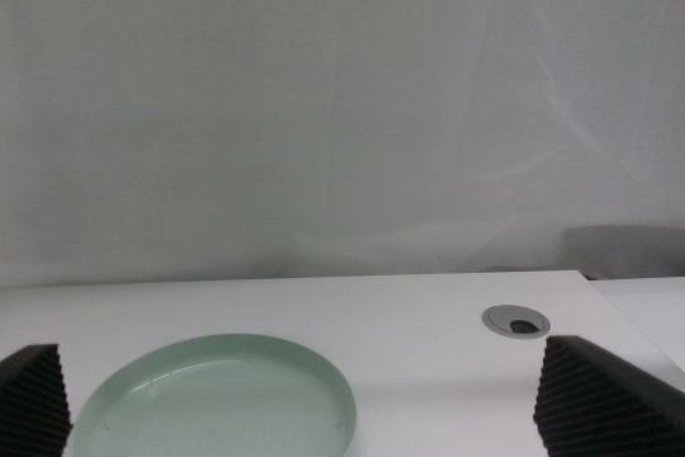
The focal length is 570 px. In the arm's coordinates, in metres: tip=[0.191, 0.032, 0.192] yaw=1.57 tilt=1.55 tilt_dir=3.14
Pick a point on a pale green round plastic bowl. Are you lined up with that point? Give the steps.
Pale green round plastic bowl: pixel (217, 396)
Where the gripper would land if it went straight down: below the image
Offset right in the image ≈ -0.051 m
Offset up in the image ≈ 0.251 m
Image right, in the arm's axes = (cos(yaw), sin(yaw)) = (cos(1.57), sin(1.57)) = (0.001, 1.000)
Image up, in the arm's axes = (-sin(yaw), cos(yaw)) = (-1.000, 0.001)
Move = offset right * image right + offset up * image up = -0.051 * (0.001, 1.000) + 0.251 * (-1.000, 0.001) = (-0.251, -0.051) m
Goal = tip + move = (0.191, 0.032) + (-0.251, -0.051) = (-0.060, -0.019) m
Distance to move = sqrt((-0.251)^2 + (-0.051)^2) = 0.256 m
Lined up (within 0.02 m)? 0.256 >= 0.02, so no
